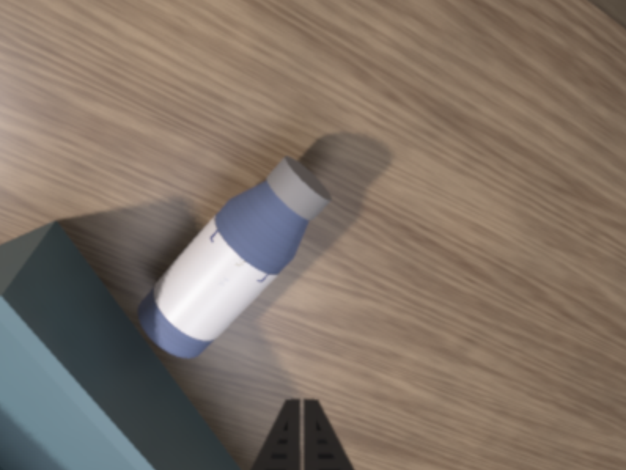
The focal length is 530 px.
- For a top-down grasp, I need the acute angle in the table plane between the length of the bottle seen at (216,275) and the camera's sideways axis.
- 47°
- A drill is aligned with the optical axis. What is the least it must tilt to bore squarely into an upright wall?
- 63°
